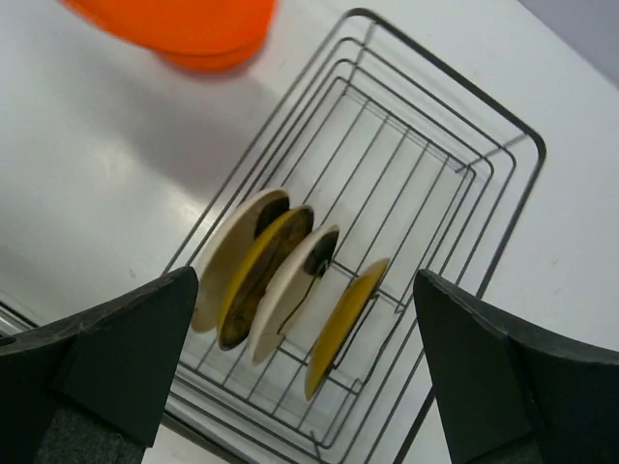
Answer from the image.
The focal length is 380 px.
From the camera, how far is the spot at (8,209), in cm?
38.0cm
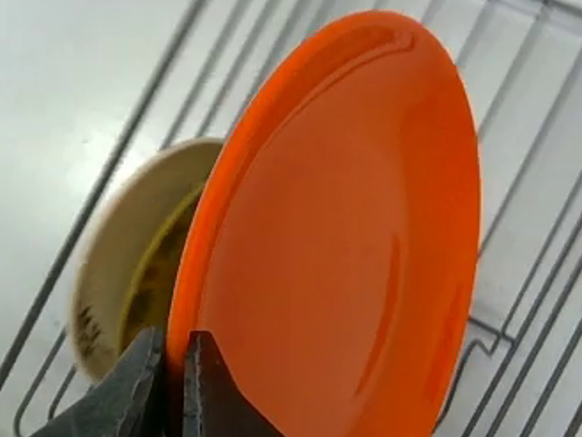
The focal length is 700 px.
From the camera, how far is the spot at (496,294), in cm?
43.0cm
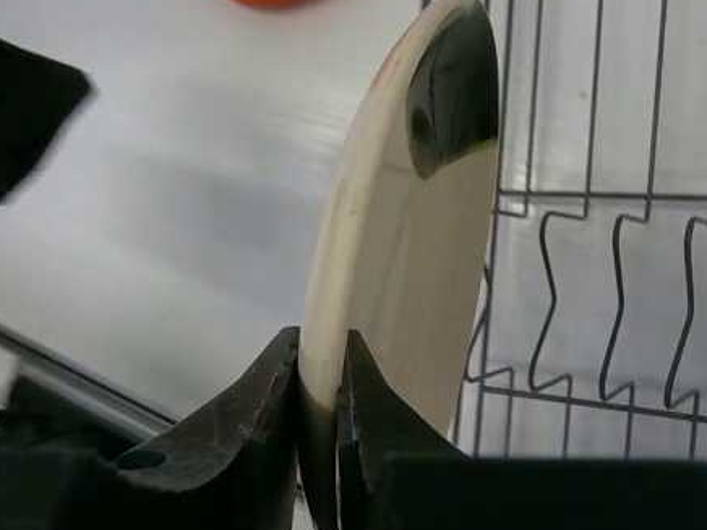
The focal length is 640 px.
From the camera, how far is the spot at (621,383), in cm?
34.3cm
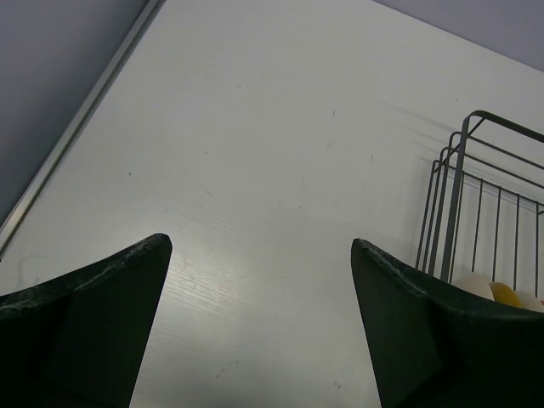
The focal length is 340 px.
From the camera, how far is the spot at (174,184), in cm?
40.9cm
